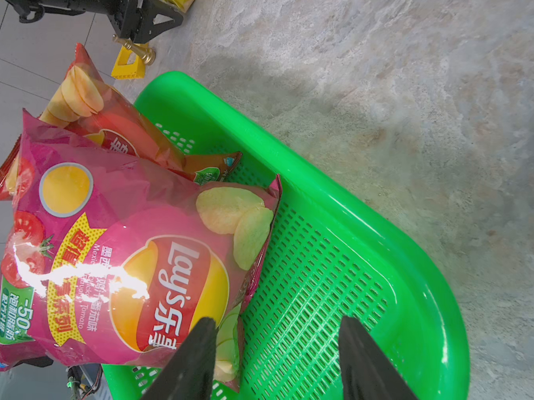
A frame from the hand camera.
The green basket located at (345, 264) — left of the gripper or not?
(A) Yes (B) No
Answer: B
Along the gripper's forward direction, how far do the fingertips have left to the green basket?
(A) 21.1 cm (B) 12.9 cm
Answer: B
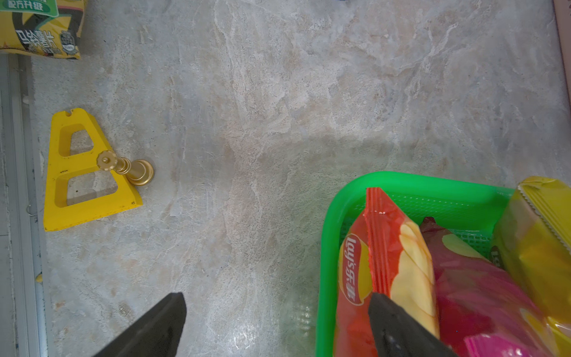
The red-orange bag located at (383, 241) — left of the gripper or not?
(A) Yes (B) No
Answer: B
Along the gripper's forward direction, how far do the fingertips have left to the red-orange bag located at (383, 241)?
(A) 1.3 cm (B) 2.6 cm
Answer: B
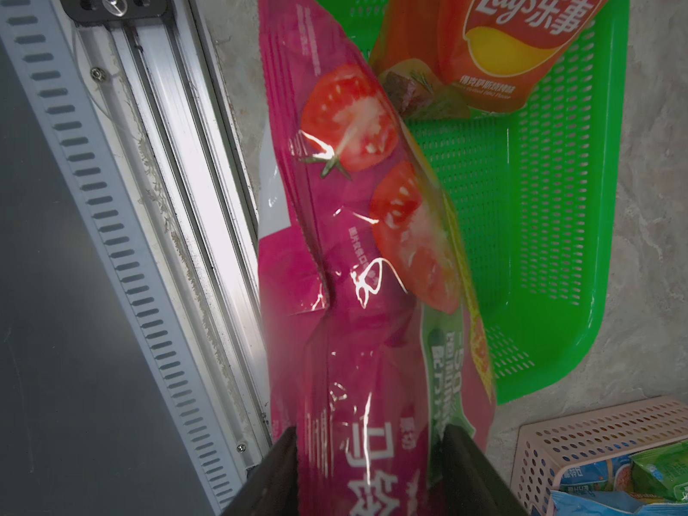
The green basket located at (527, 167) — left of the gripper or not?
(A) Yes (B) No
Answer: B
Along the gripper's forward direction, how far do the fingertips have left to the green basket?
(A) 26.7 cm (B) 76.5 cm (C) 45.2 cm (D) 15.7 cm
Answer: A
